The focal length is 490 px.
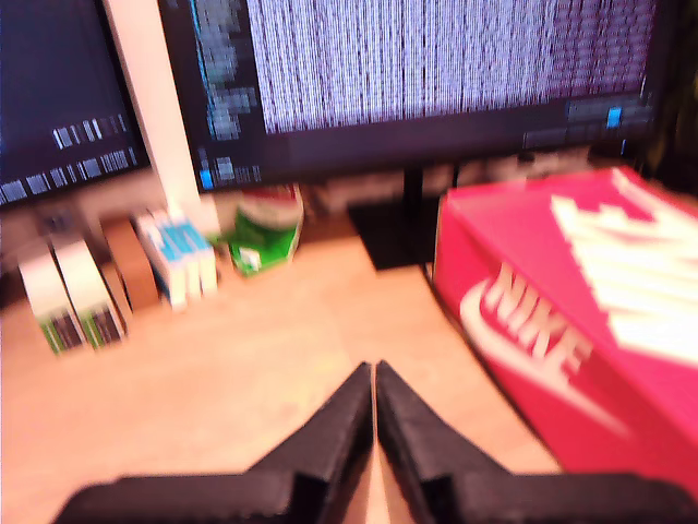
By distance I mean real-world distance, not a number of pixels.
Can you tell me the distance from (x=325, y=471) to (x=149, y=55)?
21.59 inches

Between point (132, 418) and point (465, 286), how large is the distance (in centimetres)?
31.7

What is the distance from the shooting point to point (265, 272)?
23.18 inches

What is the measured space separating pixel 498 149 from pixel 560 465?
1.150 ft

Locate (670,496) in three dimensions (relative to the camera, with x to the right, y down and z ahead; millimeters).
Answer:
(34, 24, 54)

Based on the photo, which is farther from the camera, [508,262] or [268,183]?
[268,183]

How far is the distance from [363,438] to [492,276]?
34.1 centimetres

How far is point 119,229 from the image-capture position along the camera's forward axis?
0.57m

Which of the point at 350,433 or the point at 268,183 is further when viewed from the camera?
the point at 268,183

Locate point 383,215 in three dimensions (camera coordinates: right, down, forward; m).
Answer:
(0.030, -0.079, 0.684)

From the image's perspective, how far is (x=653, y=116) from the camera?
59.8 centimetres

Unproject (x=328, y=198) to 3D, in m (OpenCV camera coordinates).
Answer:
(-0.046, -0.105, 0.695)

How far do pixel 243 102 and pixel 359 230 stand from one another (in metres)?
0.23

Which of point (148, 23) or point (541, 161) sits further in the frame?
point (541, 161)

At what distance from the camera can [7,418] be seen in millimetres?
418

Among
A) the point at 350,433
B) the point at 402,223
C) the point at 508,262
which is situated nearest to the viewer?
the point at 350,433

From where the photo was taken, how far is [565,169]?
734 millimetres

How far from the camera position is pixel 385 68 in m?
0.50

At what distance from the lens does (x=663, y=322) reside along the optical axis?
0.33m

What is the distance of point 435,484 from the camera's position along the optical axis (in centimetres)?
6.7

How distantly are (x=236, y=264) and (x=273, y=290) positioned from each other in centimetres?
6.3

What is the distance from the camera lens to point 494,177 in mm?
716

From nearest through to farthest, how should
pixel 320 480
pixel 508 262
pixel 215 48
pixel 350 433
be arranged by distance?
pixel 320 480, pixel 350 433, pixel 508 262, pixel 215 48
